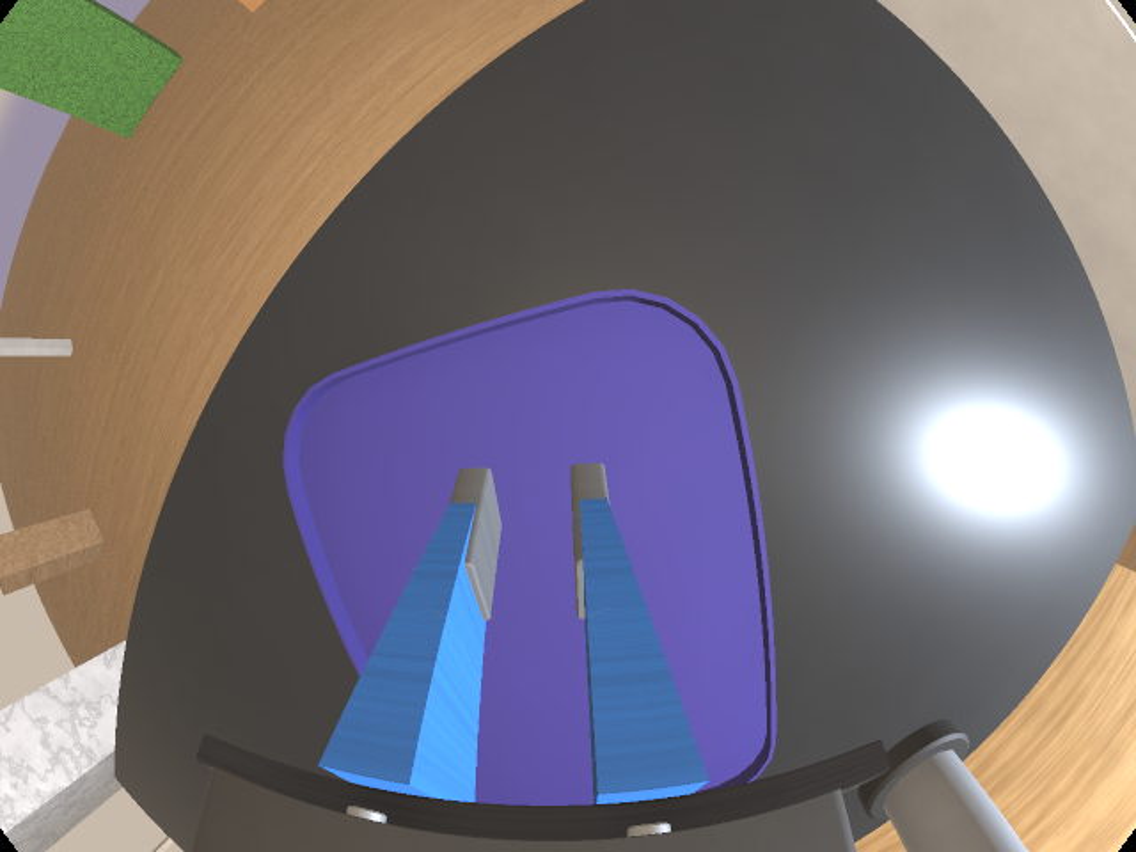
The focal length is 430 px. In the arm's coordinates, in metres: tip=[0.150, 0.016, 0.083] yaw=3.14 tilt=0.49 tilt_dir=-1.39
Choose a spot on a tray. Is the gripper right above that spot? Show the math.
Tray: pixel (529, 430)
Going straight down, the gripper lands at: (562, 456)
Error right in the picture ≈ -0.012 m
Error up in the picture ≈ 0.011 m
Picture right, in the arm's axes = (cos(yaw), sin(yaw)) = (cos(3.14), sin(3.14)) = (-1.000, 0.002)
Picture up, in the arm's axes = (-sin(yaw), cos(yaw)) = (-0.002, -1.000)
Move = error right * picture right + error up * picture up = -0.012 * (-1.000, 0.002) + 0.011 * (-0.002, -1.000) = (0.012, -0.011) m
Goal = tip + move = (0.150, 0.016) + (0.012, -0.011) = (0.162, 0.005) m
Length of the move = sqrt(0.012^2 + (-0.011)^2) = 0.016 m
Lined up (within 0.02 m)? 0.016 < 0.02, so yes
